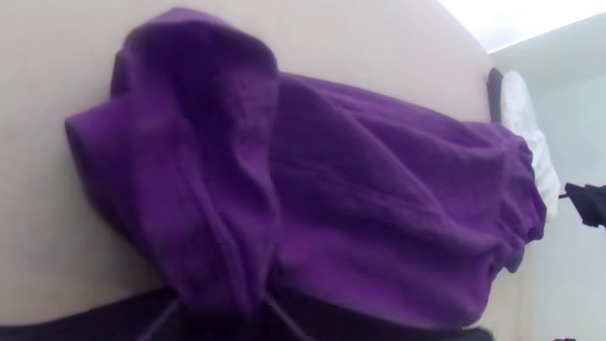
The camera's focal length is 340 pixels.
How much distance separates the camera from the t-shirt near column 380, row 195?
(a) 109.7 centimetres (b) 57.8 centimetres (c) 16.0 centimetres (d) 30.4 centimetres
(c)
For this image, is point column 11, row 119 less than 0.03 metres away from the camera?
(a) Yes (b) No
(b)
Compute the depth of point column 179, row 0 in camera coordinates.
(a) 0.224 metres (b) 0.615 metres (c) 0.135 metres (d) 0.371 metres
(c)
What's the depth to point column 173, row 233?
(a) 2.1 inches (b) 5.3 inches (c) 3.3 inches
(c)
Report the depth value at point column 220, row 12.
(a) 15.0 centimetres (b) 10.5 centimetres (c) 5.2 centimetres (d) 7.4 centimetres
(a)
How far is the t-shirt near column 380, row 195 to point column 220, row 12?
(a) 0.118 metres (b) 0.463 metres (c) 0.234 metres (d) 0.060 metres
(a)
